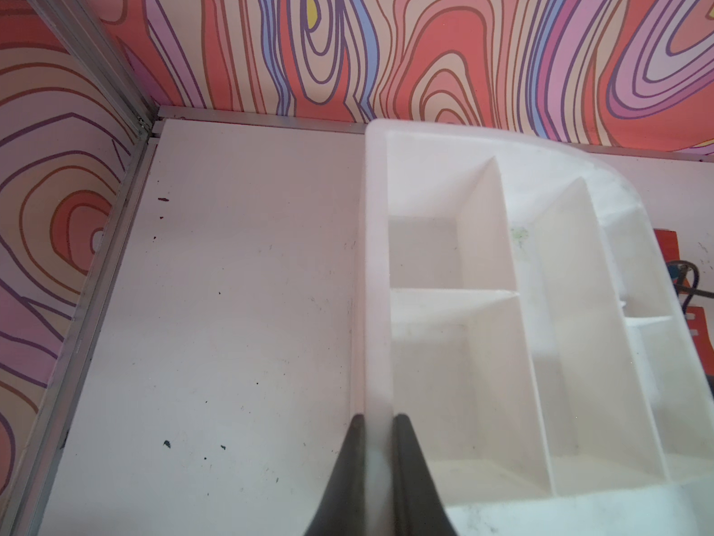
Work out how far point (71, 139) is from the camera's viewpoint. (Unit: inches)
15.2 in

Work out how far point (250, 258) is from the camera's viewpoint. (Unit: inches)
15.4 in

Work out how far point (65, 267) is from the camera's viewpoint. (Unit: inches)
15.4 in

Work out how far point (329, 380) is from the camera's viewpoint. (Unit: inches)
13.5 in

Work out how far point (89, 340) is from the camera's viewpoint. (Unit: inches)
14.6 in

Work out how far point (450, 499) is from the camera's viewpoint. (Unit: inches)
4.9 in

